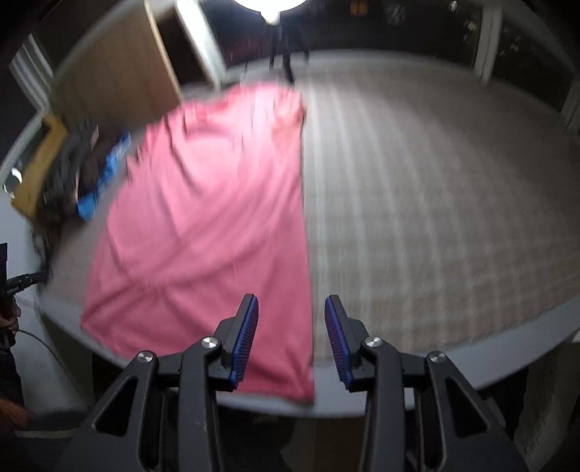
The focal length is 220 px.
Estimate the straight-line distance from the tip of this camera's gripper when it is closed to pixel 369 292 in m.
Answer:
0.155

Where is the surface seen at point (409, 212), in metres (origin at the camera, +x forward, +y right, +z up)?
(0.277, 0.167, 0.039)

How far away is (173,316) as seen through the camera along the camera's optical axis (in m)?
0.297

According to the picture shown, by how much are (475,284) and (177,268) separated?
445mm

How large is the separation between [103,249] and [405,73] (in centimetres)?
89.8

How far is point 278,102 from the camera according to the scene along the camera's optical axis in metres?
0.449

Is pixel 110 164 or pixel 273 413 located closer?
pixel 273 413

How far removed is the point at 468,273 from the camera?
0.733 ft

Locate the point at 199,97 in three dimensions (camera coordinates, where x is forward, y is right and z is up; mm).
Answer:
(552, -288, 455)

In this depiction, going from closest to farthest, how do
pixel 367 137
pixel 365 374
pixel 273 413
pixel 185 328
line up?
pixel 365 374 < pixel 273 413 < pixel 185 328 < pixel 367 137

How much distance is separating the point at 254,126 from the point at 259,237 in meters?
0.269

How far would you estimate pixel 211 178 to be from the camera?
386mm

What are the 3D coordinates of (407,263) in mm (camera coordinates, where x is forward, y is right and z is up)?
(252, 148, -29)

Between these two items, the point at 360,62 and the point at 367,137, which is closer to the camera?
the point at 367,137

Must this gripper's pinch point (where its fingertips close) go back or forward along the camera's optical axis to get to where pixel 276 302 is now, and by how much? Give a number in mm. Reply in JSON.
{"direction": "forward", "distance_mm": 141}

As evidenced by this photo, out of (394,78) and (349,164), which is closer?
(349,164)

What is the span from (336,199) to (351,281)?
4.73 inches

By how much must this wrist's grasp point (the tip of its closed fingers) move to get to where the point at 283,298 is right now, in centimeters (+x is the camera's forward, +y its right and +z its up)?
(14.2, -0.9, -3.6)

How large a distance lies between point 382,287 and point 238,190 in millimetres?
266

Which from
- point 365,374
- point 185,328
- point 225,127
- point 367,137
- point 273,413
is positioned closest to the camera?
point 365,374

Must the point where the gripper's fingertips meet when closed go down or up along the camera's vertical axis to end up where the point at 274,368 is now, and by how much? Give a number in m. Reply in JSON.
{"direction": "down", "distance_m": 0.118}

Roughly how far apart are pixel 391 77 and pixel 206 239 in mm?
596

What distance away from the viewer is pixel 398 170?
0.308m

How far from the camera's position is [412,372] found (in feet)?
0.203

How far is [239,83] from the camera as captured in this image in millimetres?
545

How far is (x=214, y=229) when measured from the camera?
337 millimetres

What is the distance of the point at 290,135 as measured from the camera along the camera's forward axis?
1.270 ft
